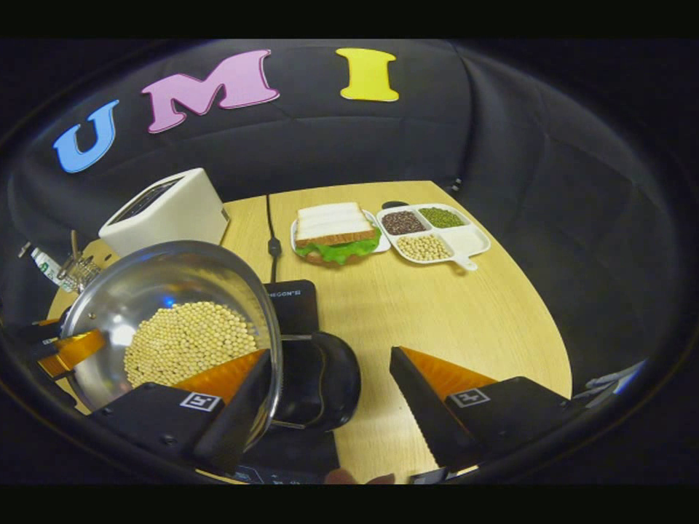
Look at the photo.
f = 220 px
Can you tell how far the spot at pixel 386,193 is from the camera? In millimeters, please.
428 mm
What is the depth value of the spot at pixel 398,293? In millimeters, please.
245 mm
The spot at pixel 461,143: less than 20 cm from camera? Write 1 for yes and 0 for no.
0
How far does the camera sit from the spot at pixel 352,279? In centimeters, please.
26.1 cm
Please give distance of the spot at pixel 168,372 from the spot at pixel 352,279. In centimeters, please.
24.1 cm
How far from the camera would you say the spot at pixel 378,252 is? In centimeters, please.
29.4 cm
